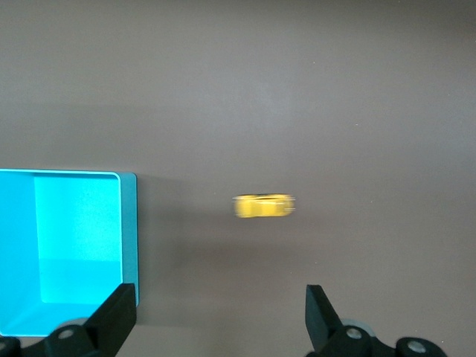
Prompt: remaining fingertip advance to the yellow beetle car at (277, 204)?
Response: 44 cm

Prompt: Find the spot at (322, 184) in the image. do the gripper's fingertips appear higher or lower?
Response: Lower

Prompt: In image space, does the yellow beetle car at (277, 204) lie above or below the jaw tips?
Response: Above

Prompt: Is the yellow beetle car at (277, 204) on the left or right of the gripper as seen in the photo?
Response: Right

